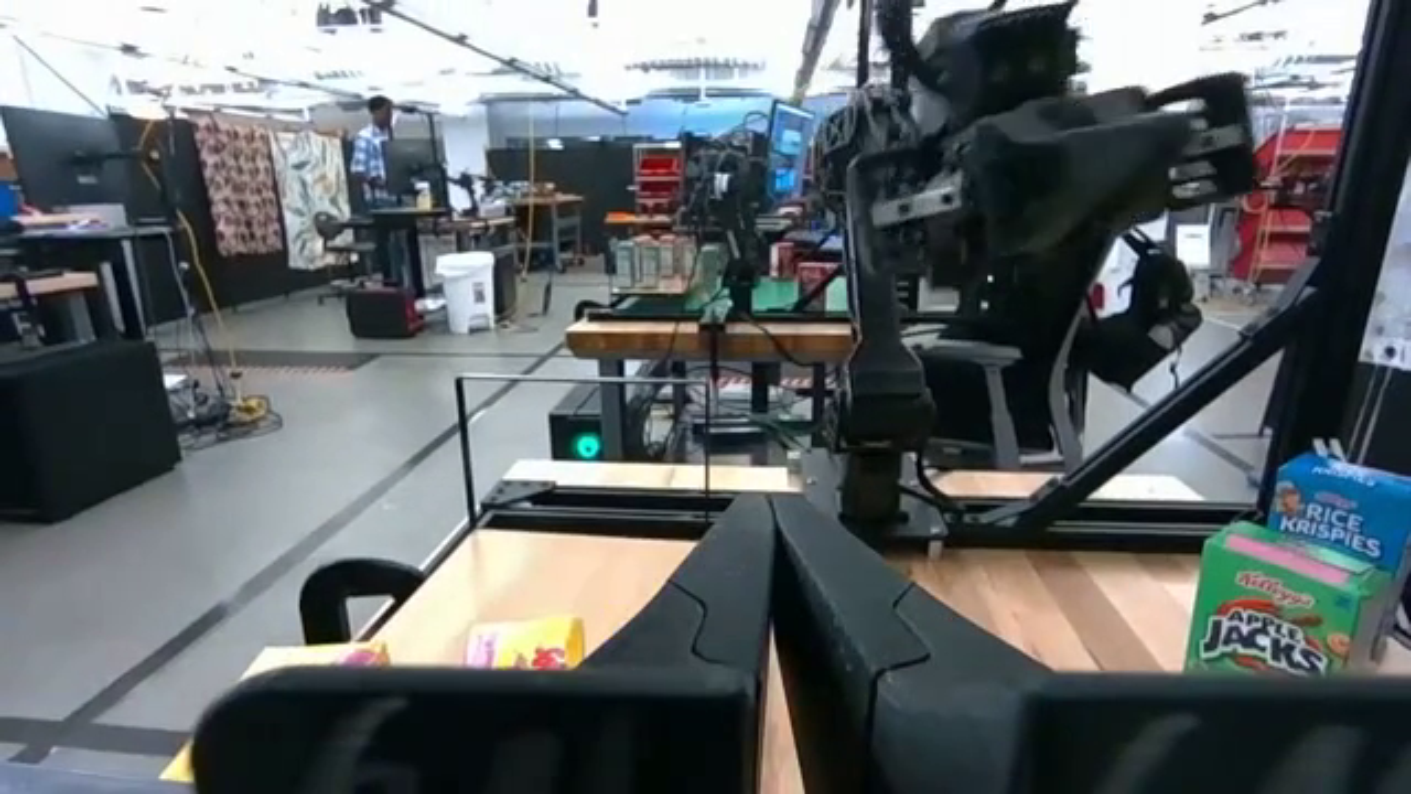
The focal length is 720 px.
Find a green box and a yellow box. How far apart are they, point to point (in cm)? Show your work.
Green box: pixel (1286, 616), depth ~ 39.3 cm
Yellow box: pixel (525, 642), depth ~ 25.6 cm
Gap in the image plane ~ 38.9 cm
Depth gap = 39.3 - 25.6 = 13.7 cm
Straight-line distance = sqrt(gap in the image plane**2 + depth gap**2) = sqrt(38.9**2 + 13.7**2) = 41.2 cm
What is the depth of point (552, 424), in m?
2.176
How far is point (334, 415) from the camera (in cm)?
371.4
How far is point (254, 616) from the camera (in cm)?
201.7
